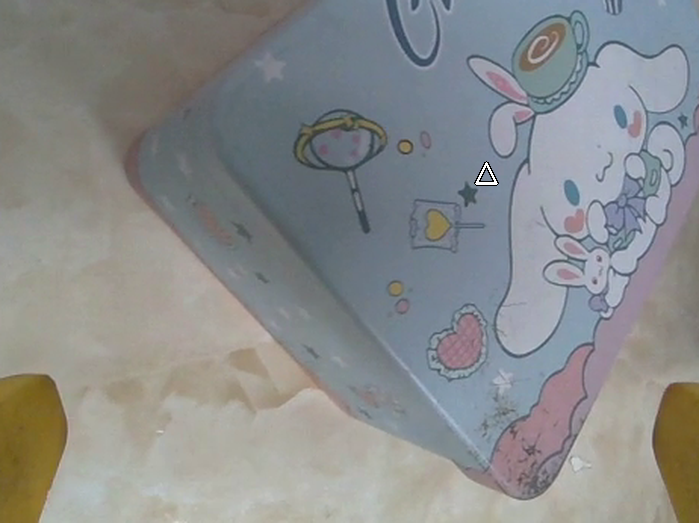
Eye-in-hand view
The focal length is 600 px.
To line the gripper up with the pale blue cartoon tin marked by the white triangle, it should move 3 cm right and 1 cm up.
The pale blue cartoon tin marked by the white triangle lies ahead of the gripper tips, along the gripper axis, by 6 cm.
